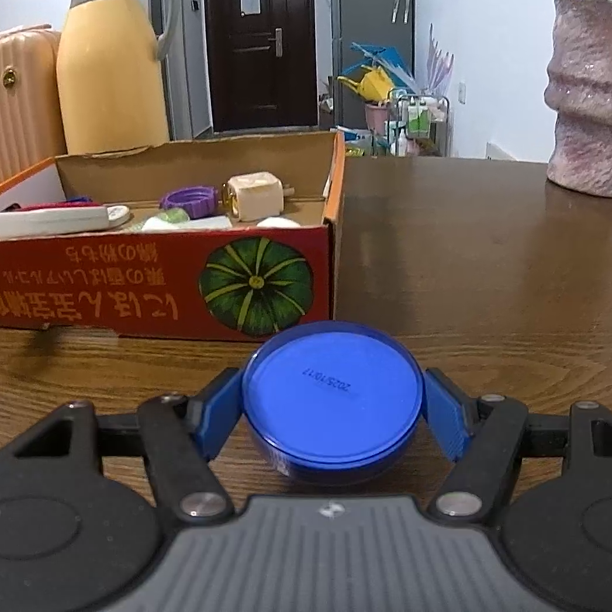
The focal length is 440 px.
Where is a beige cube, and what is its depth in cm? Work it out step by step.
Pixel: (255, 193)
Endpoints: (230, 200), (283, 192)
Size in pixels = sqrt((283 - 230)**2 + (200 - 192)**2) = 54 px
True size ~ 4.8 cm
Distance from the camera = focal length * true size / size in pixels = 440 * 4.8 / 54 = 39.1 cm
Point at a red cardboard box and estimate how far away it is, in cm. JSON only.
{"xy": [245, 280], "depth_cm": 21.4}
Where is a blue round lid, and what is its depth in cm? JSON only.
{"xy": [333, 394], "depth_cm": 13.4}
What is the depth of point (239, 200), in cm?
37.4
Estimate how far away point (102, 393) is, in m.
0.200
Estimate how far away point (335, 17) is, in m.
2.572
